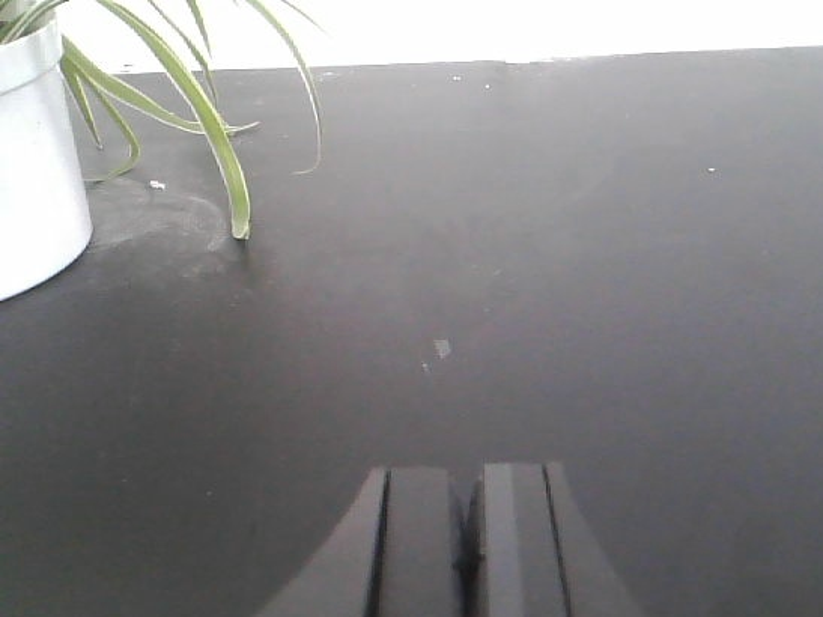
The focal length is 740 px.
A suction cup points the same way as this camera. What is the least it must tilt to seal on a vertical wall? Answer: Approximately 34 degrees
